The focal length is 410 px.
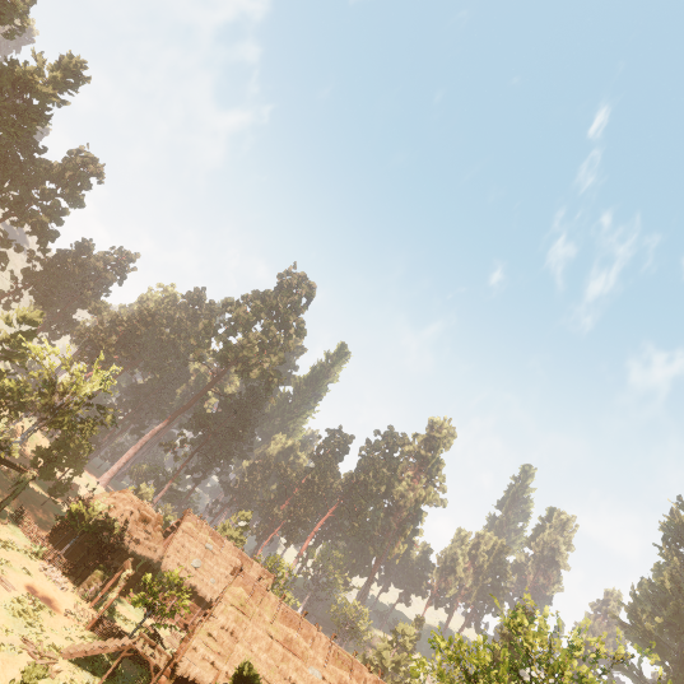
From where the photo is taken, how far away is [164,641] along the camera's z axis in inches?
1219

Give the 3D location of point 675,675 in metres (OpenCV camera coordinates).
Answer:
(50.69, 50.87, 58.34)

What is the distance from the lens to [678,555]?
75706 millimetres

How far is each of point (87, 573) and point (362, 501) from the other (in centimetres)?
5407

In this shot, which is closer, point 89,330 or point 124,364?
point 89,330

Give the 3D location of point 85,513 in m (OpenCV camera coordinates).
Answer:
(-19.93, 13.50, 31.26)

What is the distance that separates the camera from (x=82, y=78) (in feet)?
170

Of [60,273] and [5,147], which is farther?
[60,273]

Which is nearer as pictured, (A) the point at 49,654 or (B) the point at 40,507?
(A) the point at 49,654

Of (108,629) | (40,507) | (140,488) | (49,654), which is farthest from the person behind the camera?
(140,488)

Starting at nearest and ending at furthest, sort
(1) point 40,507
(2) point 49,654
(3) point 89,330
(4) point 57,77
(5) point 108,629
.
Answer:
(2) point 49,654 → (5) point 108,629 → (1) point 40,507 → (4) point 57,77 → (3) point 89,330

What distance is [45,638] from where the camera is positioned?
20.4 m

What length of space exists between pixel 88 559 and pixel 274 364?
47.1 metres

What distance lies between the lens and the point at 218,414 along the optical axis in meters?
76.8

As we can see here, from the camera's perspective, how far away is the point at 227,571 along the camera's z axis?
40.6 metres

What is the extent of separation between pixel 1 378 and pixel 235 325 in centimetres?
4128

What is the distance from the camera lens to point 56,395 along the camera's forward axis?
3971 centimetres

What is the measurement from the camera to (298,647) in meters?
23.2

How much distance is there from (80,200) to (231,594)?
57857 millimetres

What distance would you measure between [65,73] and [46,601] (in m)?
55.0

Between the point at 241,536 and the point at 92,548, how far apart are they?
93.6 ft

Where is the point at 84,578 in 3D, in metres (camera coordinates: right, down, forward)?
(-18.95, 17.55, 29.30)

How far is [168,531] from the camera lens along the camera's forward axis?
1675 inches
